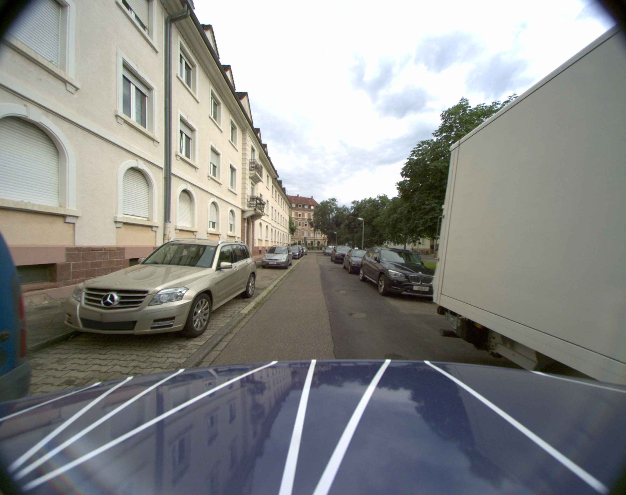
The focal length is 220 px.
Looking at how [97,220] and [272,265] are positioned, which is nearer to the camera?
[97,220]

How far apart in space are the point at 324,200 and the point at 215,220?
4474 cm

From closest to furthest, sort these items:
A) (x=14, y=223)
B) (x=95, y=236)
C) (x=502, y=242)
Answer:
(x=502, y=242) < (x=14, y=223) < (x=95, y=236)

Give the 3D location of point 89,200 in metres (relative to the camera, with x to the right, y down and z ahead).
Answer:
(-5.64, -1.24, 5.53)

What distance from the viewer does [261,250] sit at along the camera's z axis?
75.1ft

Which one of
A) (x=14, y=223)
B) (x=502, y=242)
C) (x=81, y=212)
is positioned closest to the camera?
(x=502, y=242)

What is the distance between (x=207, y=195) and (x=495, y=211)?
40.0 feet

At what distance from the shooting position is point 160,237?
806 centimetres

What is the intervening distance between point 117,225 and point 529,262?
28.1 feet

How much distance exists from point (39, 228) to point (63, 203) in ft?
2.34

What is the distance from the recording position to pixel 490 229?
2216 mm

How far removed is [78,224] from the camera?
5.28 m

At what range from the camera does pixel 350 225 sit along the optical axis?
121ft

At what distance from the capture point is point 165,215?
26.7 feet

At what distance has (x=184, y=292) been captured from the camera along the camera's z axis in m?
3.55

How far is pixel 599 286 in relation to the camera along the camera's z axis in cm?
131

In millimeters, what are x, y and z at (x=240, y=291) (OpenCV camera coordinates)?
(-1975, 1113, 5875)

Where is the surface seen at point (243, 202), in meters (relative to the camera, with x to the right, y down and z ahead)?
(-5.35, -3.56, 16.61)

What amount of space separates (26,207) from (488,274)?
26.0 feet

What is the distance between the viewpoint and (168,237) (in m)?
8.42

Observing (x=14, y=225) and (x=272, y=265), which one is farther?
(x=272, y=265)

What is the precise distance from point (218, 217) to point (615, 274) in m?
13.9
